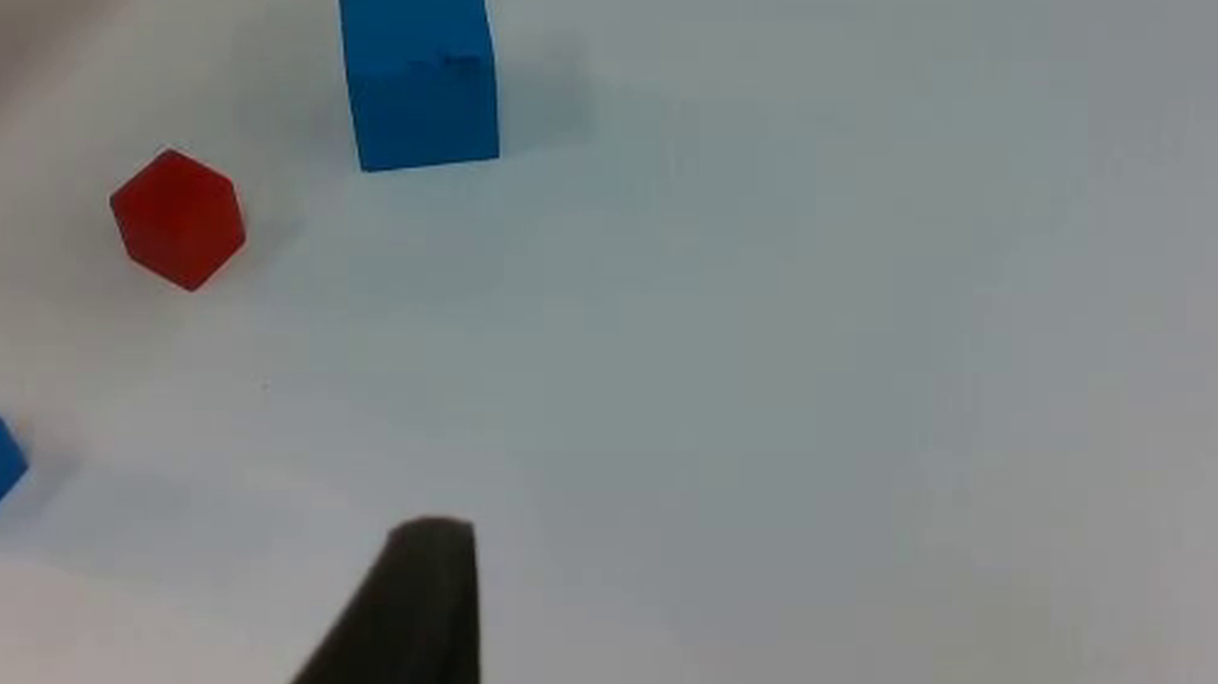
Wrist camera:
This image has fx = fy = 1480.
**Question:** With y growing downward, would a filter keeping objects whose y is greater than the y of the red block located at (x=179, y=212) keep the blue cube located at (x=415, y=30)? Format: JSON
**Answer:** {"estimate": "no"}

**Question:** The arm nudges the red block located at (x=179, y=212) directly toward the blue cube located at (x=415, y=30). In which image direction does the red block located at (x=179, y=212) move, right or left? Format: JSON
**Answer:** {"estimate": "right"}

**Question:** A list of the two items meant to run from left to right was accidentally written right to left. Which item heads that mistaken list, the red block located at (x=179, y=212) or the blue cube located at (x=415, y=30)? Format: JSON
**Answer:** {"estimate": "the blue cube"}

